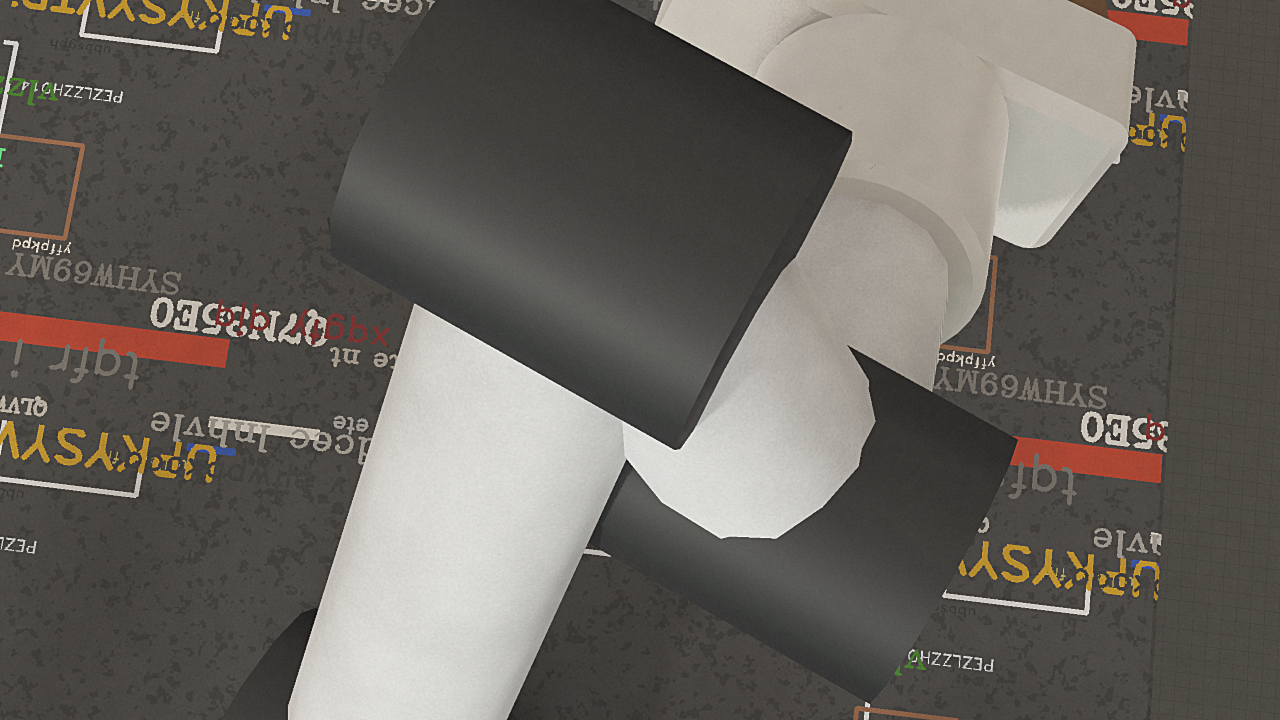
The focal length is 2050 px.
1. Find which of pixel x=700, y=21 and pixel x=1098, y=196 lies farther from the camera.
Pixel x=1098, y=196
2. Quick one: how much further out is pixel x=1029, y=127 than pixel x=659, y=398? (in m) Round it.
0.18m
3. What is the depth value of pixel x=201, y=336? (in m) Round it.
0.75m
4. Report the depth value at pixel x=380, y=381. (in m) Round it.
0.75m
5. please estimate depth for pixel x=620, y=234
(in m) Round it.
0.35m
